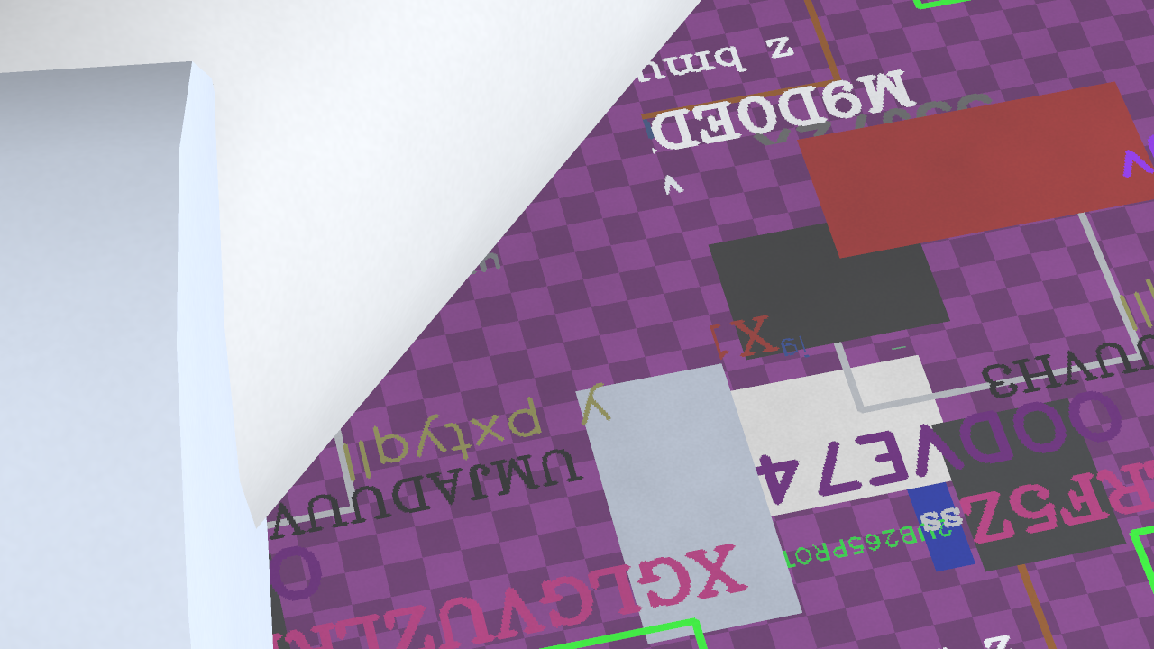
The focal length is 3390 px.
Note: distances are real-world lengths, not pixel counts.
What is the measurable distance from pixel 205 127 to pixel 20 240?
35 millimetres

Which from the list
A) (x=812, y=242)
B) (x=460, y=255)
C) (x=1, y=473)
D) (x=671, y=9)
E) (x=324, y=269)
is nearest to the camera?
(x=1, y=473)

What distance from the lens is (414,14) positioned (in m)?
0.33

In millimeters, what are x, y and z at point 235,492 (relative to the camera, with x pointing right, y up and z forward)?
(-30, -15, 299)

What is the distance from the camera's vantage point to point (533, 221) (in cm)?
87.9

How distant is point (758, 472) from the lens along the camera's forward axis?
826 mm

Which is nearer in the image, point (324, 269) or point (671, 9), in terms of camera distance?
point (324, 269)

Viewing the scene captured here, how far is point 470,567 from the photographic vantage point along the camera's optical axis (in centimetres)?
81.0

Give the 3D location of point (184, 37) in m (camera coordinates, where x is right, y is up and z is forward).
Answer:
(-0.035, 0.026, 0.306)

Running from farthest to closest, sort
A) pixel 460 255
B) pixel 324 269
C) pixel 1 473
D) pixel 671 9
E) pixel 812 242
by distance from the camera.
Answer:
pixel 812 242
pixel 671 9
pixel 460 255
pixel 324 269
pixel 1 473

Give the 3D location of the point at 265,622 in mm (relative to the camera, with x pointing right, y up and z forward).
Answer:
(-30, -29, 325)

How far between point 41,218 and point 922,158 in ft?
2.11

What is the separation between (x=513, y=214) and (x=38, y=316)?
106mm

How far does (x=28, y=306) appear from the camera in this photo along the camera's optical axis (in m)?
0.26

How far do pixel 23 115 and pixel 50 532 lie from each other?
4.0 centimetres

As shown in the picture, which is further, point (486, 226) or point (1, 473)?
point (486, 226)

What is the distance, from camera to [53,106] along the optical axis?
0.28m

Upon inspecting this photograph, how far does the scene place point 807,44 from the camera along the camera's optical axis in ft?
3.01

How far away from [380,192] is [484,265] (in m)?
0.55

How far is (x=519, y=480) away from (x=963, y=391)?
11.3 centimetres

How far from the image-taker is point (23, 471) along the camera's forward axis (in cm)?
25.0

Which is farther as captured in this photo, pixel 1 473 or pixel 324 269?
pixel 324 269

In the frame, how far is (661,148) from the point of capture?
0.89m
